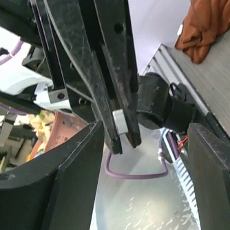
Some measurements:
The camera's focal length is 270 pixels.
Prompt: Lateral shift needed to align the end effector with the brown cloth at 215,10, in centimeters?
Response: 13.1 right

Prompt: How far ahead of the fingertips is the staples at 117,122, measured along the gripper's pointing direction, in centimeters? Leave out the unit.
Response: 1.0

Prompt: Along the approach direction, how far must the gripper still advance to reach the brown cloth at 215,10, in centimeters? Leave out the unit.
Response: 38.6

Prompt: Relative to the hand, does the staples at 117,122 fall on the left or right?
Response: left

